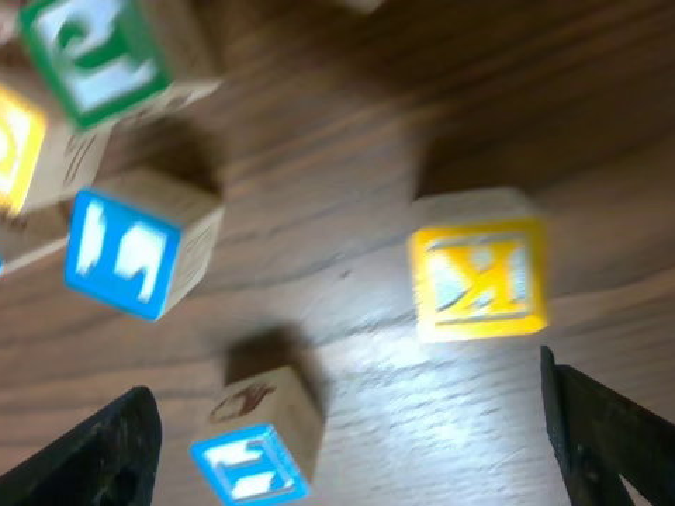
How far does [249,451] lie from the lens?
0.458ft

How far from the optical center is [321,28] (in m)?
0.12

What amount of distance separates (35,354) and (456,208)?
17.1 centimetres

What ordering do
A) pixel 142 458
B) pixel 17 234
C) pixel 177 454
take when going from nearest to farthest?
pixel 142 458
pixel 17 234
pixel 177 454

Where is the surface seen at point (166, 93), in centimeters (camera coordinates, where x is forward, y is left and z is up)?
(10.9, 4.1, 3.8)

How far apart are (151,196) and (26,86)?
0.134 feet

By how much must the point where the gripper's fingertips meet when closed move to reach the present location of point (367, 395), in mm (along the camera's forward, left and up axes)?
(67, -10, -16)

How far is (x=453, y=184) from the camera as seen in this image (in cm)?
13.2

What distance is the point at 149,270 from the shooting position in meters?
0.12

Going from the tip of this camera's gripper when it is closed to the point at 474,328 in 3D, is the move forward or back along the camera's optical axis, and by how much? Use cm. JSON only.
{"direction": "forward", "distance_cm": 1.9}

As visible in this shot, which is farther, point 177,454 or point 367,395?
point 177,454

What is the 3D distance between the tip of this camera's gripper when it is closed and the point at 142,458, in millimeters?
39

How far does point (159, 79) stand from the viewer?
0.10m

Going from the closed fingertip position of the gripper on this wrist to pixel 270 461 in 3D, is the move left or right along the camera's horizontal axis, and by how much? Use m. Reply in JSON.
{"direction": "left", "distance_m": 0.021}

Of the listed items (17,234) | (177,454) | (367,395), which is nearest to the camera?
(17,234)

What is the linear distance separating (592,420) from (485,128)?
0.259ft

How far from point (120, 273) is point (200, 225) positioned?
0.98 inches

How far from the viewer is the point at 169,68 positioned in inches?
4.12

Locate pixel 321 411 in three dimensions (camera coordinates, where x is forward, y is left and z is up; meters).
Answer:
(0.168, 0.006, -0.058)

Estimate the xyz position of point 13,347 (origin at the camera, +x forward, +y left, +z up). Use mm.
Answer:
(181, 129, -38)

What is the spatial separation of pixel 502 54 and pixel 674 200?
6.2 cm

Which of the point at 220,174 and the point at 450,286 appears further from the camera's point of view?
the point at 220,174

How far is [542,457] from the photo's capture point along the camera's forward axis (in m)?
0.16

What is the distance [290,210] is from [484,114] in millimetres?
63

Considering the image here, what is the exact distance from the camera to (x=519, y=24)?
0.12 metres

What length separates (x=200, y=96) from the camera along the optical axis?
0.13 metres

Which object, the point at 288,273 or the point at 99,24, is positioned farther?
the point at 288,273
